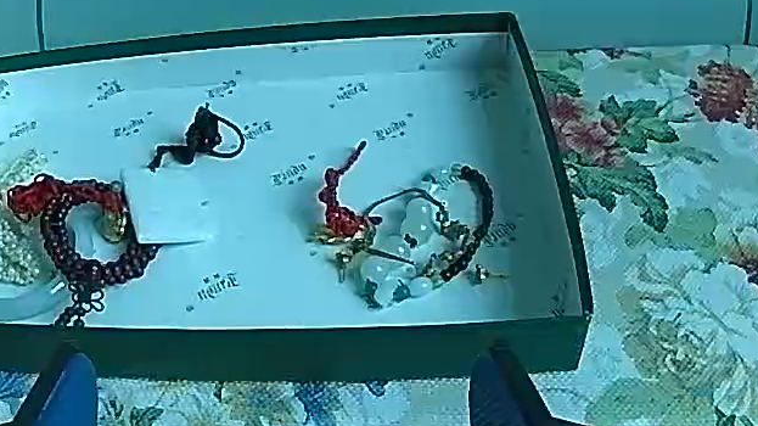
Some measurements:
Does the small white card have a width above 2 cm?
Yes
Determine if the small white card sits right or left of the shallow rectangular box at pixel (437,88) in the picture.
Left
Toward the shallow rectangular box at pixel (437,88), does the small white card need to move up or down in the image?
Up
